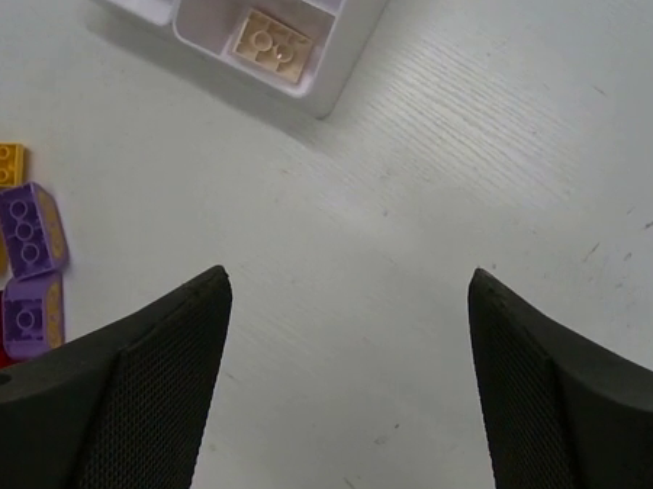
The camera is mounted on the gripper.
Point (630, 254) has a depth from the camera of 367 mm.
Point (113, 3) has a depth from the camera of 351 mm.
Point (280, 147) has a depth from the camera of 405 mm.
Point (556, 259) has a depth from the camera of 375 mm.
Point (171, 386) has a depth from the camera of 111 mm.
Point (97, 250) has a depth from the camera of 428 mm.
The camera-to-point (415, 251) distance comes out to 390 mm.
